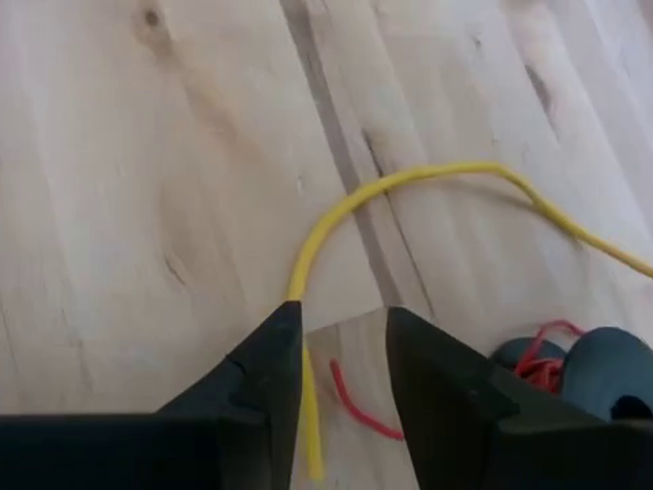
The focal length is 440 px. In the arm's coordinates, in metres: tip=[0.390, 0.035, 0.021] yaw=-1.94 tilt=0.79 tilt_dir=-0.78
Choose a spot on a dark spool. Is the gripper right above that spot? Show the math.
Dark spool: pixel (610, 368)
Going straight down, the gripper lands at: (307, 338)
Offset right in the image ≈ 0.091 m
Offset up in the image ≈ -0.009 m
Image right, in the arm's axes = (cos(yaw), sin(yaw)) = (cos(-1.94), sin(-1.94)) = (-0.361, -0.933)
Image up, in the arm's axes = (-sin(yaw), cos(yaw)) = (0.933, -0.361)
Move = offset right · image right + offset up · image up = 0.091 · (-0.361, -0.933) + (-0.009) · (0.933, -0.361) = (-0.041, -0.082) m
New position = tip + move = (0.390, 0.035) + (-0.041, -0.082) = (0.349, -0.047) m
Distance to move = √((-0.041)² + (-0.082)²) = 0.092 m
Lined up (within 0.02 m)? 0.092 ≥ 0.02, so no
